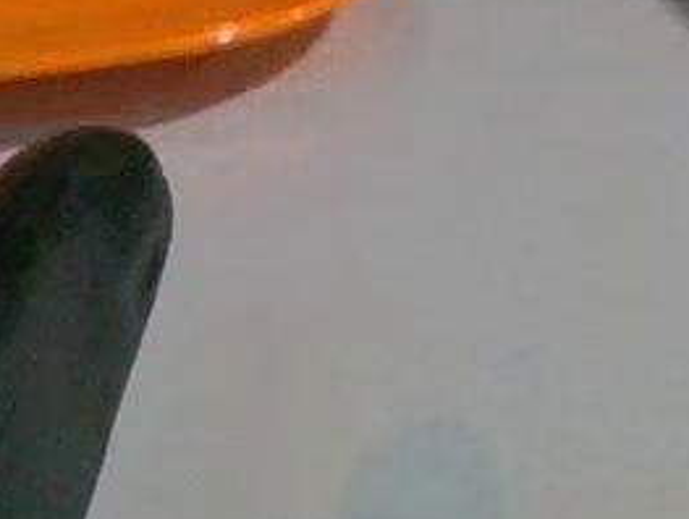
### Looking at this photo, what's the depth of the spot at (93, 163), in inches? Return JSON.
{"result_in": 3.5}

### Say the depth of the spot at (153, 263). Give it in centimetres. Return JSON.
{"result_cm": 10.1}

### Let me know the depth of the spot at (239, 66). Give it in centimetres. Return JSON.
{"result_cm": 20.8}

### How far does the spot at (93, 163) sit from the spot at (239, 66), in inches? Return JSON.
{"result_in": 4.8}

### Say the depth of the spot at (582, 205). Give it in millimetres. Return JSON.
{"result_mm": 188}

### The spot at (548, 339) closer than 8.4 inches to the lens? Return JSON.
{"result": true}

